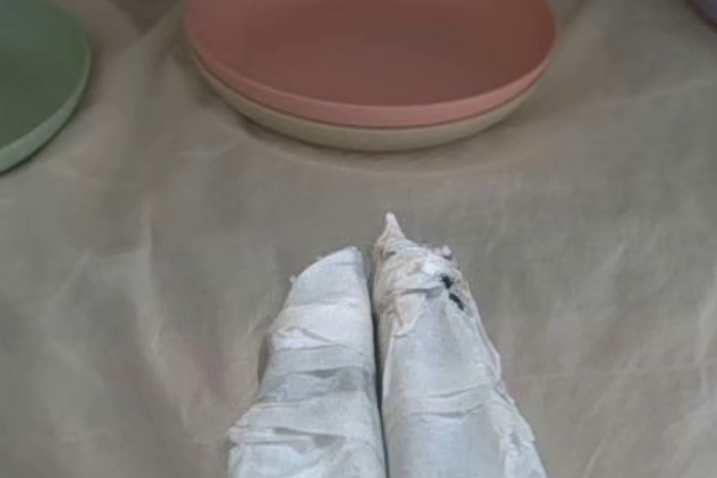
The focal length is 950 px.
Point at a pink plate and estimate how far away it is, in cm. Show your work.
Location: (370, 33)
Edges: (187, 32), (555, 32)
Span in pixels = 555 - 187 = 368 px
Real span ≈ 18.5 cm
Distance = focal length * real span / span in pixels = 950 * 18.5 / 368 = 47.8 cm
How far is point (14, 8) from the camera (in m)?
0.538
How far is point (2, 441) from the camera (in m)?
0.484
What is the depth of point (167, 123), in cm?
46.2
